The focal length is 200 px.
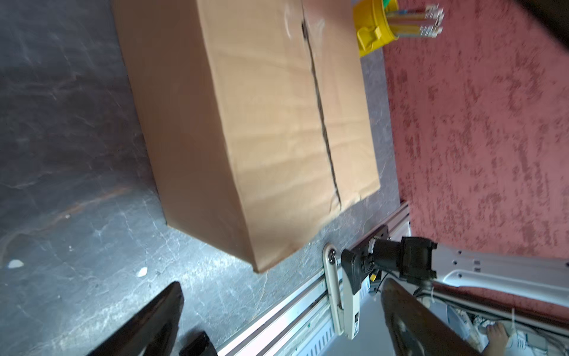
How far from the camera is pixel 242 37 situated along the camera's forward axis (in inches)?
3.46

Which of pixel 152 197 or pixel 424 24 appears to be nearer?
pixel 152 197

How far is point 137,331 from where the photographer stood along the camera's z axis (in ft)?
0.219

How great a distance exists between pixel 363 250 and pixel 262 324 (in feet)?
0.888

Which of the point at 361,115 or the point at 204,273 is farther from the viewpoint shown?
the point at 204,273

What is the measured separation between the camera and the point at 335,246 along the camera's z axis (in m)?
0.406

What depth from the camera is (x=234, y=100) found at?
0.084 metres

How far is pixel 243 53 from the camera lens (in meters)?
0.088

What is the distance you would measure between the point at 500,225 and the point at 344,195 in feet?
2.310

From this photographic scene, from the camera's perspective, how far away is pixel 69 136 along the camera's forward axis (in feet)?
0.540

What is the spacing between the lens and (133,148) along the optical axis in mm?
193

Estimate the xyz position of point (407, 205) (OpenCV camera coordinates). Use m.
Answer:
(0.444, 0.096, 0.707)

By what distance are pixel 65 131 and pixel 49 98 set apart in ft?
0.082

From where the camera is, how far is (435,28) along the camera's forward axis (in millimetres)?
337

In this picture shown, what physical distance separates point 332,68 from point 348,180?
0.232ft

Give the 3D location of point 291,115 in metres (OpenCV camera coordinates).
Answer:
(0.005, -0.030, 0.106)

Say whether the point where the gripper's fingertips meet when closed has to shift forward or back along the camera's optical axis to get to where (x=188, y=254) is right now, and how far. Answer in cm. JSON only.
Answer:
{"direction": "forward", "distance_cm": 12.7}

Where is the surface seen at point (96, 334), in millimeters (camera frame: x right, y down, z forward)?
(-157, 125, 168)

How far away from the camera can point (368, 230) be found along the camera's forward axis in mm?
506

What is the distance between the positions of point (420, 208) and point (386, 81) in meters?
0.424

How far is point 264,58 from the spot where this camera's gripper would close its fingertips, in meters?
0.103

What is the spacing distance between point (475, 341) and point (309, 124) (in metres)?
1.004

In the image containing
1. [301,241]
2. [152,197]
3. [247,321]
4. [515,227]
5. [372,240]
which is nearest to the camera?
[301,241]

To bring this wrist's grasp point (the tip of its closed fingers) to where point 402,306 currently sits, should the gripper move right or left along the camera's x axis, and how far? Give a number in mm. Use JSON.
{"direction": "right", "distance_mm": 48}

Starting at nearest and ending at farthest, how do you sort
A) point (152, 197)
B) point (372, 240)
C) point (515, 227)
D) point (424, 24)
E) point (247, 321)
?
1. point (152, 197)
2. point (247, 321)
3. point (424, 24)
4. point (372, 240)
5. point (515, 227)

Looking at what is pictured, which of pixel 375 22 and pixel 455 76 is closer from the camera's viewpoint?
pixel 375 22

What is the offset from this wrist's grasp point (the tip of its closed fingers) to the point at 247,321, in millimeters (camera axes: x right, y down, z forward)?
(-46, 126, 169)
